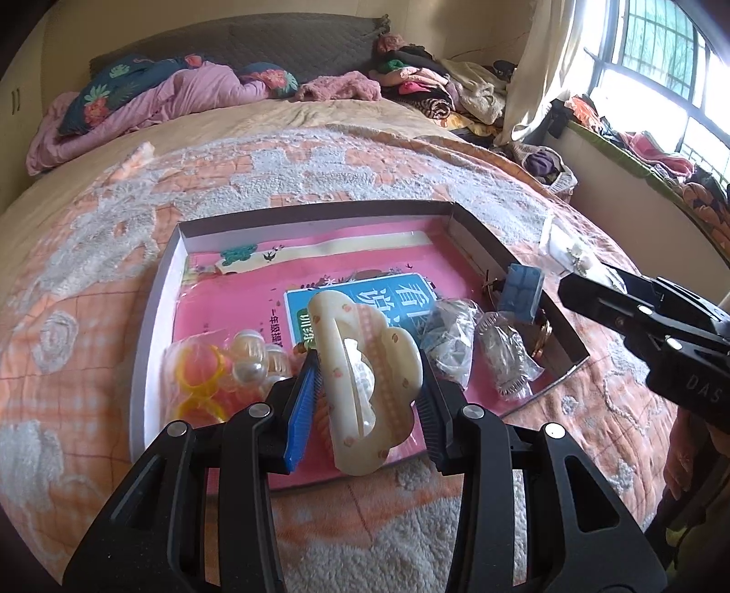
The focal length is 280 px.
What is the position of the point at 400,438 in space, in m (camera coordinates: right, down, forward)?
(0.013, 0.054, 0.093)

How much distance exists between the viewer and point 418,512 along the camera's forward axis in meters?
0.121

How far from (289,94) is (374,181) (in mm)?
1143

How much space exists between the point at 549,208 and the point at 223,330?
1.806 feet

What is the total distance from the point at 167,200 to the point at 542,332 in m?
0.467

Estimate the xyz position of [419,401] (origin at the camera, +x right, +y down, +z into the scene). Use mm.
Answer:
(20, 40, 96)

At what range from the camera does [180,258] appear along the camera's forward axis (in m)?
0.218

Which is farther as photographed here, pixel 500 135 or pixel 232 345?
pixel 500 135

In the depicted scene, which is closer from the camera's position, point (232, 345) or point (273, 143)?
point (232, 345)

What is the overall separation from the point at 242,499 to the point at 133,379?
0.404 ft

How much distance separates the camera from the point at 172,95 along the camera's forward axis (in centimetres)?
80.4

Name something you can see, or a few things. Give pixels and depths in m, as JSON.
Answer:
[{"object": "pink book", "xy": [237, 297], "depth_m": 0.212}, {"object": "small blue case", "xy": [520, 292], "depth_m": 0.197}, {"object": "box", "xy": [155, 292], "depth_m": 0.164}]

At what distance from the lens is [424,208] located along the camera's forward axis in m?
0.300

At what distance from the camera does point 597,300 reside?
9.9 centimetres

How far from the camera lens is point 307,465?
0.131m

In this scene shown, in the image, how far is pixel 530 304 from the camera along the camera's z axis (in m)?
0.189

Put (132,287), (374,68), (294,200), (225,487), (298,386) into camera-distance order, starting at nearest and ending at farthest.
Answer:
(225,487)
(298,386)
(132,287)
(294,200)
(374,68)

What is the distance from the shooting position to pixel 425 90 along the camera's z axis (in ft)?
4.056
